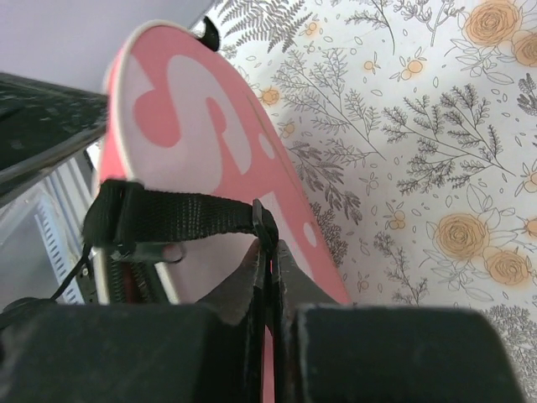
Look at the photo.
[request] Would you say the black strap at (131, 220) is less than 90 millimeters from the gripper's fingertips?
[reply] yes
